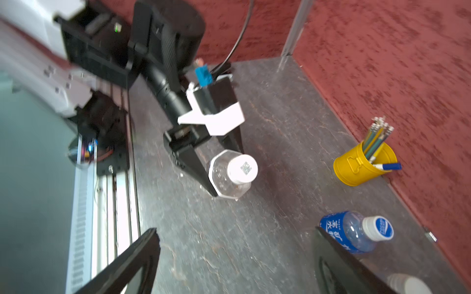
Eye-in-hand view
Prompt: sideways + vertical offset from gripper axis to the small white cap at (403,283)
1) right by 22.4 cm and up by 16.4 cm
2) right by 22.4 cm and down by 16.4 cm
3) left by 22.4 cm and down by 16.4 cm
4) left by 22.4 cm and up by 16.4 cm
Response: 2) right by 22.4 cm and down by 16.4 cm

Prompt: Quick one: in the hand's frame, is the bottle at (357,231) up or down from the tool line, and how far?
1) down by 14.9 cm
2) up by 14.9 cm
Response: 1) down by 14.9 cm

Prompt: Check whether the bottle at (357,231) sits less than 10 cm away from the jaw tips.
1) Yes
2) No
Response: 2) No

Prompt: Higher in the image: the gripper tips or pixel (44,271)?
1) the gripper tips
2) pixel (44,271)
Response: 1) the gripper tips

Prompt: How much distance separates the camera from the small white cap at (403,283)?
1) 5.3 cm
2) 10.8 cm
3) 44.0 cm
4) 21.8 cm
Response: 4) 21.8 cm

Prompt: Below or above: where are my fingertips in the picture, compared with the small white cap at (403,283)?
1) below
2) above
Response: 2) above

